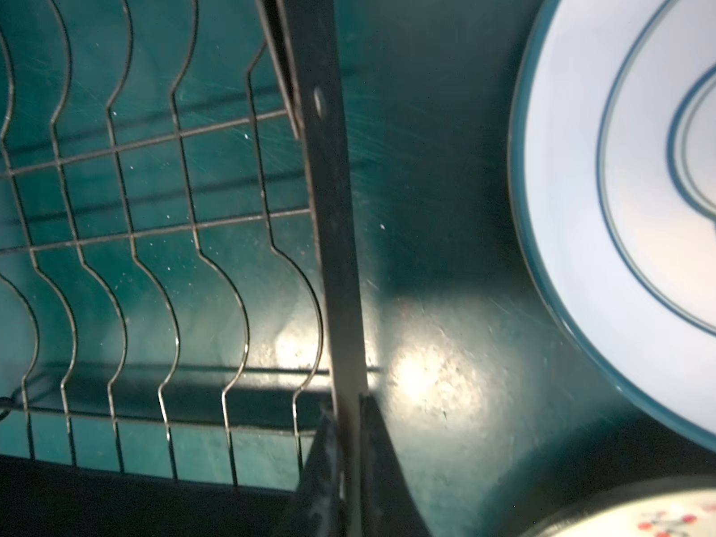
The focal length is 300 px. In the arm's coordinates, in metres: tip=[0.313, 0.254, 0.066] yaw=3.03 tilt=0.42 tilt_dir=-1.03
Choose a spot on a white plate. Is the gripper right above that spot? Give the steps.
White plate: at (640, 129)
Going straight down, the gripper lands at: (368, 340)
Offset right in the image: about 0.097 m
Offset up in the image: about 0.086 m
Image right, in the arm's axes = (cos(yaw), sin(yaw)) = (cos(3.03), sin(3.03)) = (-0.994, 0.111)
Image up, in the arm's axes = (-sin(yaw), cos(yaw)) = (-0.111, -0.994)
Move = offset right * image right + offset up * image up = 0.097 * (-0.994, 0.111) + 0.086 * (-0.111, -0.994) = (-0.106, -0.075) m
Target = tip + move = (0.313, 0.254) + (-0.106, -0.075) = (0.207, 0.179) m
Distance to move = sqrt((-0.106)^2 + (-0.075)^2) = 0.130 m
Lined up (within 0.02 m)? 0.130 >= 0.02, so no
